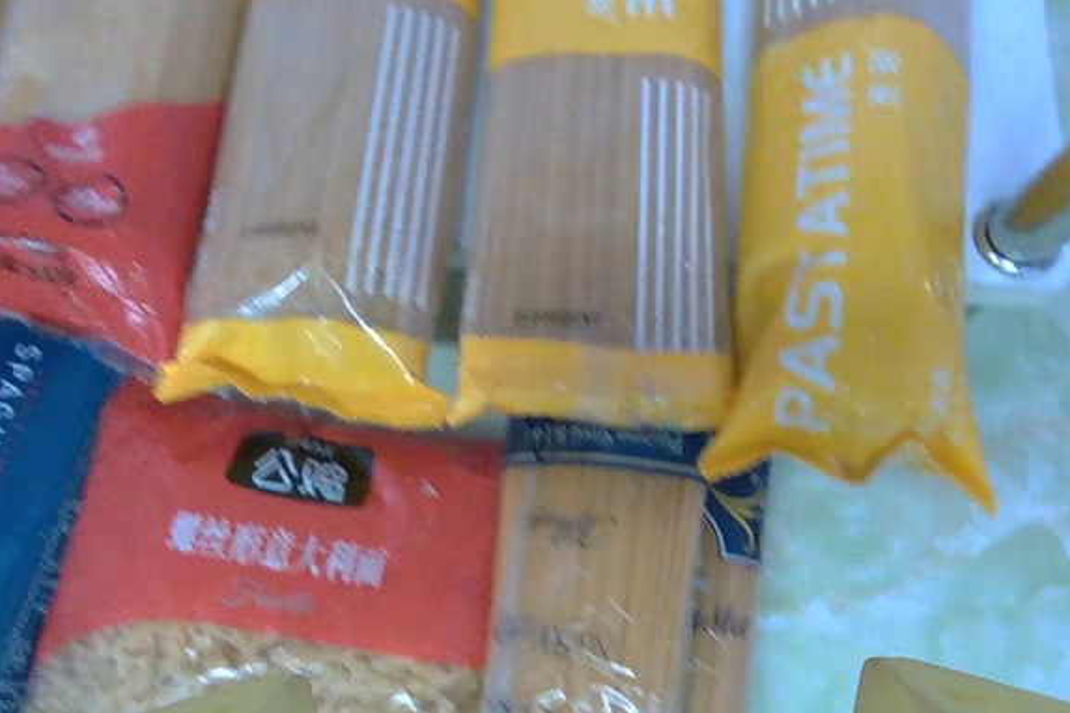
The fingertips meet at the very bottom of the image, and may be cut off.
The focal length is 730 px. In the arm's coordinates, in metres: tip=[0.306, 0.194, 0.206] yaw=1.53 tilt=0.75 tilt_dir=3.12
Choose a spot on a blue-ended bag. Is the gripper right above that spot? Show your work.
Blue-ended bag: pixel (40, 389)
Where the gripper would land: (592, 675)
Offset right in the image ≈ -0.207 m
Offset up in the image ≈ 0.105 m
Image right, in the arm's axes = (cos(yaw), sin(yaw)) = (cos(1.53), sin(1.53)) = (0.041, 0.999)
Image up, in the arm's axes = (-sin(yaw), cos(yaw)) = (-0.999, 0.041)
Move = offset right · image right + offset up · image up = -0.207 · (0.041, 0.999) + 0.105 · (-0.999, 0.041) = (-0.113, -0.202) m
Goal = tip + move = (0.306, 0.194) + (-0.113, -0.202) = (0.193, -0.008) m
Distance to move = √((-0.113)² + (-0.202)²) = 0.231 m
Lined up (within 0.02 m)? 0.231 ≥ 0.02, so no
